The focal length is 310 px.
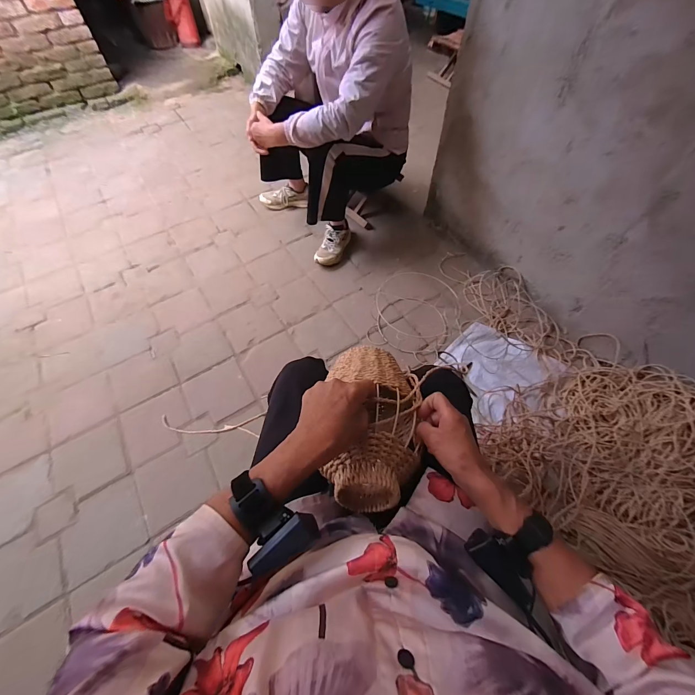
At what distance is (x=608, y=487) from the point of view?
885mm

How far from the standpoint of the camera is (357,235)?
149.5 cm

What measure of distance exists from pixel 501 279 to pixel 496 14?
0.797 meters

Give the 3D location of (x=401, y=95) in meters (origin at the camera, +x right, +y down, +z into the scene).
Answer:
(0.192, -0.890, 1.108)

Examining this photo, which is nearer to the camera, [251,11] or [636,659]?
[636,659]

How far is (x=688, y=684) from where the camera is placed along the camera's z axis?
25.5 cm

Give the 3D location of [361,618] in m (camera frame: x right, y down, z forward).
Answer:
(0.011, 0.213, 0.246)

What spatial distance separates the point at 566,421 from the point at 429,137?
5.563 ft

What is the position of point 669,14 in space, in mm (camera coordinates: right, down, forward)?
(623, -643, 606)

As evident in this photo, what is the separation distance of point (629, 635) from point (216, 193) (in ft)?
6.585

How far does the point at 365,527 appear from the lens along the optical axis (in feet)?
1.315

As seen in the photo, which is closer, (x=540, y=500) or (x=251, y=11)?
(x=540, y=500)

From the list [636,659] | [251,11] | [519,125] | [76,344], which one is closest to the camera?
[636,659]

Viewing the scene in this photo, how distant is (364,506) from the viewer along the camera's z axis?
1.458 feet

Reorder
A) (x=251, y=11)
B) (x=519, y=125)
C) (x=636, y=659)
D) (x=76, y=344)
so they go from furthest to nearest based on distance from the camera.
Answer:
(x=251, y=11), (x=76, y=344), (x=519, y=125), (x=636, y=659)

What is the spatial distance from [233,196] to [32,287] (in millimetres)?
989

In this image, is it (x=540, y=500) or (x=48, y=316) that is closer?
(x=540, y=500)

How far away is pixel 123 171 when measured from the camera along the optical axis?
5.796ft

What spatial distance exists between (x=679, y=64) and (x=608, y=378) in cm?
83.1

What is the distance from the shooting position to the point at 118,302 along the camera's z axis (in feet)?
4.222

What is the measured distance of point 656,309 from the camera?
917 millimetres

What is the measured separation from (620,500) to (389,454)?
864 millimetres

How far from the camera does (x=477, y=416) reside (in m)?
1.021
